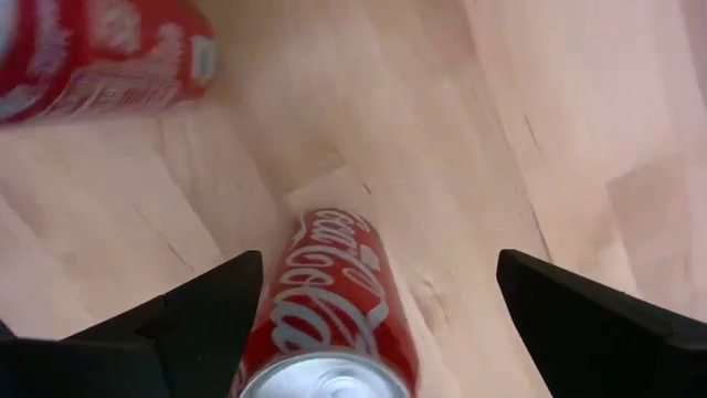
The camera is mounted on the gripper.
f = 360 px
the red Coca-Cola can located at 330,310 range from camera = 112 mm
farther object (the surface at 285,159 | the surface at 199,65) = the surface at 285,159
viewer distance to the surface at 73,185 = 207 mm
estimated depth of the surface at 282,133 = 202 mm
